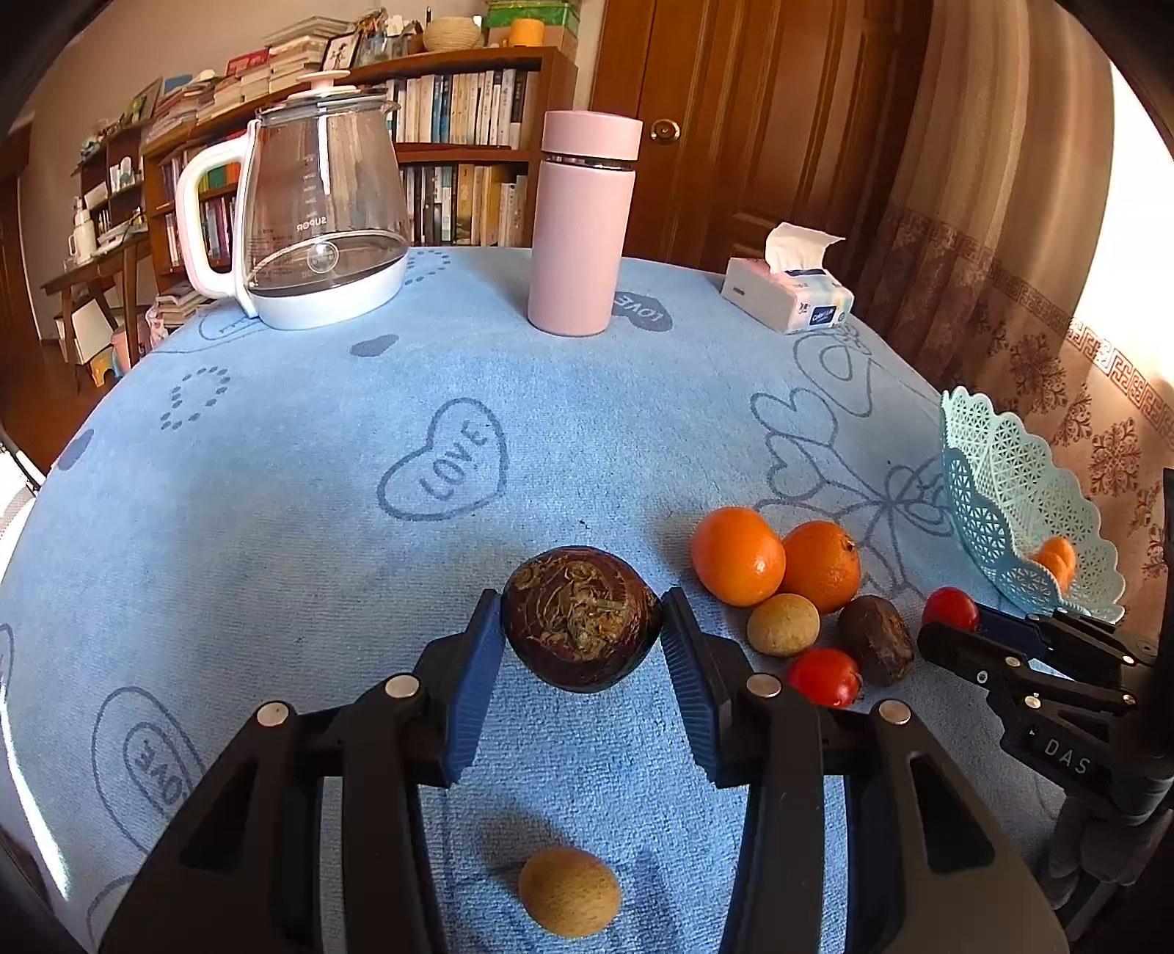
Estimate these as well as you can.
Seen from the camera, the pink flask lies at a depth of two hundred sixty-one millimetres.
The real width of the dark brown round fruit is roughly thirty-eight millimetres.
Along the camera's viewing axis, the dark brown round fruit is one hundred six millimetres out.
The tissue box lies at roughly three hundred sixty-one millimetres from the camera.
